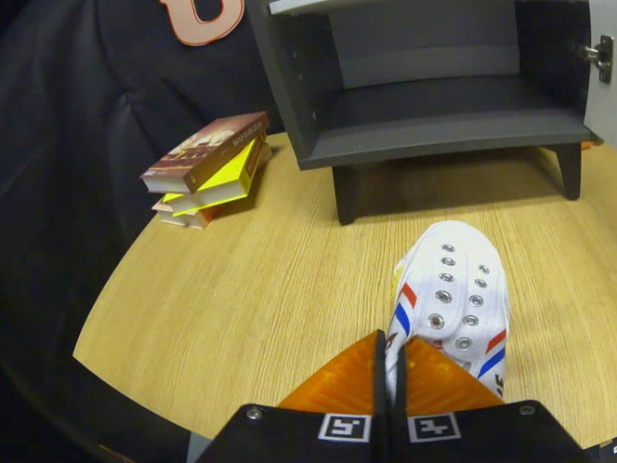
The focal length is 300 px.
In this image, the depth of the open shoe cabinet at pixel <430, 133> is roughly 284 mm.
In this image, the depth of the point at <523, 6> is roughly 256 mm.
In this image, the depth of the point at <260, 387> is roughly 263 mm.
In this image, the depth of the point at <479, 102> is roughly 317 mm.
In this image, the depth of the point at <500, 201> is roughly 329 mm.
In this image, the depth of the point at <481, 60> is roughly 392 mm.
